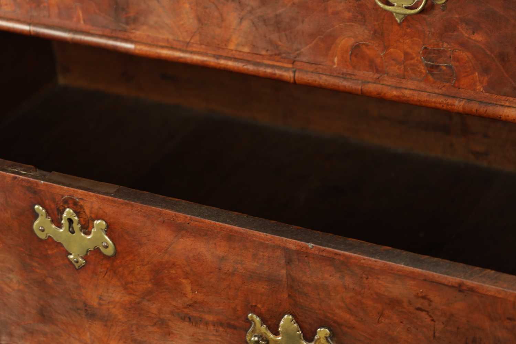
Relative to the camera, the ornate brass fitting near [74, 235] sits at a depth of 111.0 centimeters.
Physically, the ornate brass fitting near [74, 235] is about 8.0 centimeters in length.
